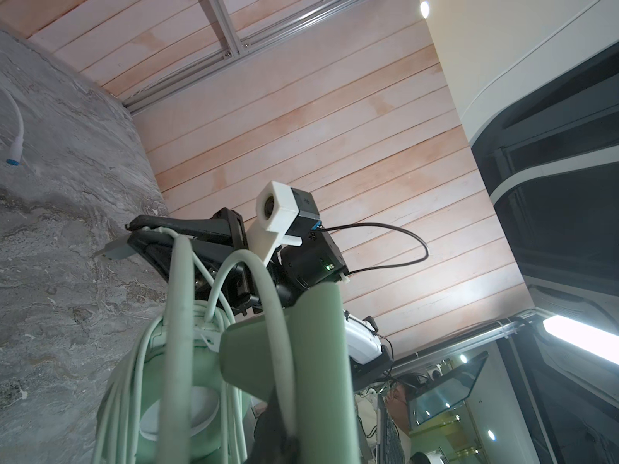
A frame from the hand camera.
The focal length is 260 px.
> What's the camera-distance offset of pixel (110,149) beyond pixel (228,231)?
Around 366 millimeters, I think.
> Which one is more distant from the lens: pixel (83,273) or pixel (377,91)?
Pixel (377,91) is the more distant one.
> Pixel (408,318) is less than 2000 millimeters from camera, true?
Yes.
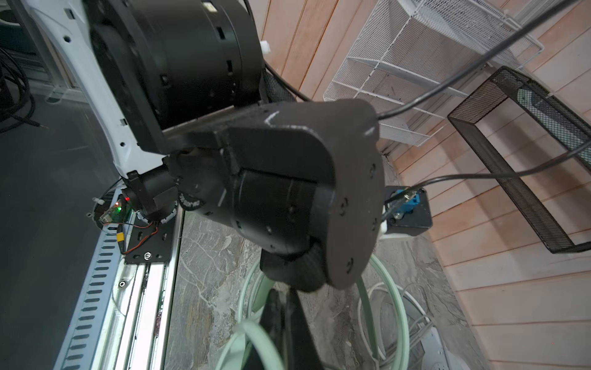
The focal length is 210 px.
> What's the camera-distance offset of pixel (446,159) beyond pixel (326,339)?
Around 257 millimeters, I think.
> Which one is more distant from the lens: pixel (444,298) or pixel (276,138)?
Pixel (444,298) is the more distant one.
> Pixel (345,117) is less than 50 millimeters from camera, true?
No.
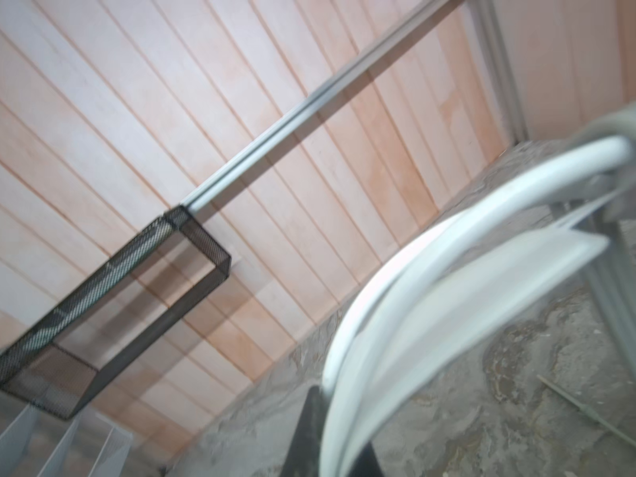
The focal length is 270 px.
> Which one is more distant from the lens: pixel (163,142) or pixel (330,159)?
Pixel (330,159) is the more distant one.
> Pixel (349,256) is less than 1000 millimeters from camera, true?
Yes.
